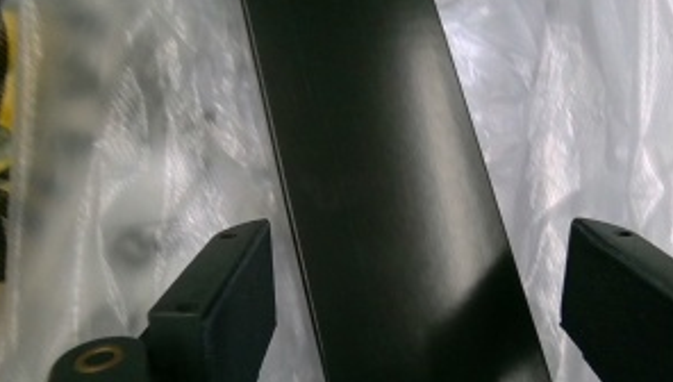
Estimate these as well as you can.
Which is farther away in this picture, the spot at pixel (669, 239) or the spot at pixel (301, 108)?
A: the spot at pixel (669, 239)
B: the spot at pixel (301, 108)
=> A
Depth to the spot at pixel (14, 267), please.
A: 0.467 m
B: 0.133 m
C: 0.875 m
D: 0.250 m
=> B
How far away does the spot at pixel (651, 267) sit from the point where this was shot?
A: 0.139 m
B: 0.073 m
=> B
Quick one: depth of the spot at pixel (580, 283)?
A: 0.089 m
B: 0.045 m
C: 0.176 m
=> A
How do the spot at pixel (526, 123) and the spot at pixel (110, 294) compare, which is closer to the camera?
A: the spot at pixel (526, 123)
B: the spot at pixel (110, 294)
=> B
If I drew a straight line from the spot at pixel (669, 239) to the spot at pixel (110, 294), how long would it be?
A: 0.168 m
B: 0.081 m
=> A
